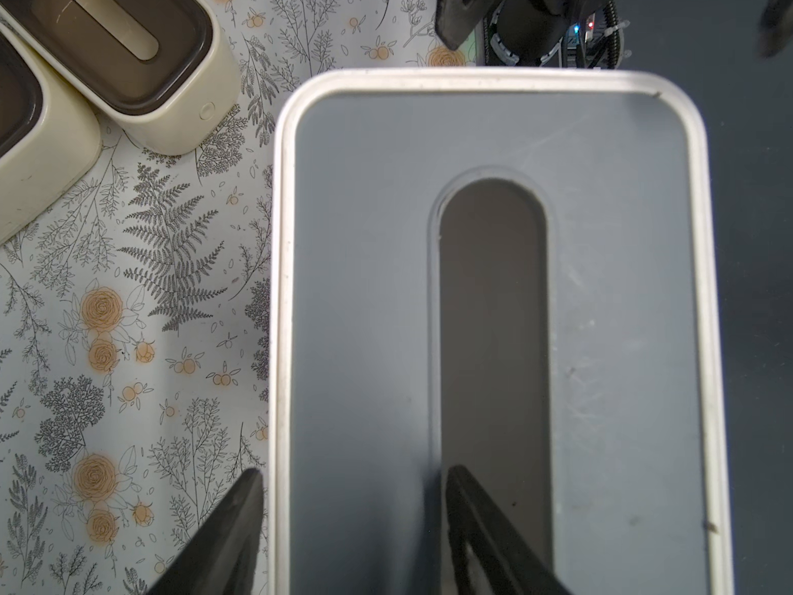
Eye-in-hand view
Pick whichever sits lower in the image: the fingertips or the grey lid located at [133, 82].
The fingertips
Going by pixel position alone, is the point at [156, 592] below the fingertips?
Yes
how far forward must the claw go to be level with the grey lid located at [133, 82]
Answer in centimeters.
About 24.9 cm
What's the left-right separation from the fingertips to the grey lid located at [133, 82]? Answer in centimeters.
17.2 cm to the left
